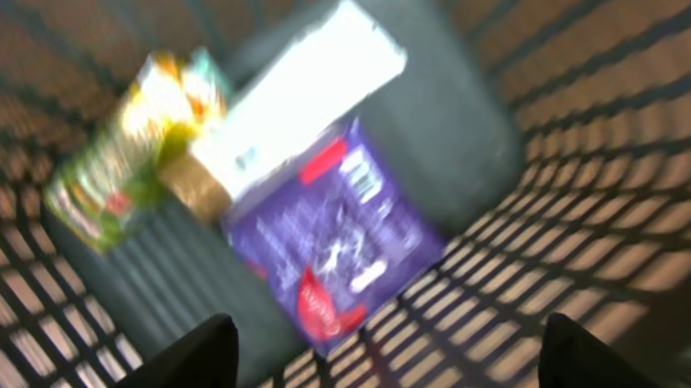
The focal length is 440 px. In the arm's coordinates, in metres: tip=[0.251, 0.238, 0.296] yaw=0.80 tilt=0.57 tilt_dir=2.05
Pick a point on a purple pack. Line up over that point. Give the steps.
Purple pack: pixel (334, 238)
Where the gripper would land: (317, 254)
Error right in the picture ≈ 0.011 m
Error up in the picture ≈ 0.013 m
Picture right, in the arm's axes = (cos(yaw), sin(yaw)) = (cos(0.80), sin(0.80)) = (0.697, 0.717)
Picture up, in the arm's axes = (-sin(yaw), cos(yaw)) = (-0.717, 0.697)
Move = error right · picture right + error up · picture up = 0.011 · (0.697, 0.717) + 0.013 · (-0.717, 0.697) = (-0.002, 0.017) m
Target = tip + move = (0.251, 0.238) + (-0.002, 0.017) = (0.249, 0.255) m
Length of the move = √((-0.002)² + 0.017²) = 0.017 m
Already lined up (within 0.02 m)? 0.017 < 0.02, so yes
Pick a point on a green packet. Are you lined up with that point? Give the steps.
Green packet: pixel (111, 215)
Where the gripper would land: (317, 254)
Error right in the picture ≈ -0.140 m
Error up in the picture ≈ 0.027 m
Picture right, in the arm's axes = (cos(yaw), sin(yaw)) = (cos(0.80), sin(0.80)) = (0.697, 0.717)
Picture up, in the arm's axes = (-sin(yaw), cos(yaw)) = (-0.717, 0.697)
Move = error right · picture right + error up · picture up = -0.140 · (0.697, 0.717) + 0.027 · (-0.717, 0.697) = (-0.117, -0.082) m
Target = tip + move = (0.251, 0.238) + (-0.117, -0.082) = (0.134, 0.156) m
Length of the move = √((-0.117)² + (-0.082)²) = 0.143 m
Lined up (within 0.02 m)? 0.143 ≥ 0.02, so no
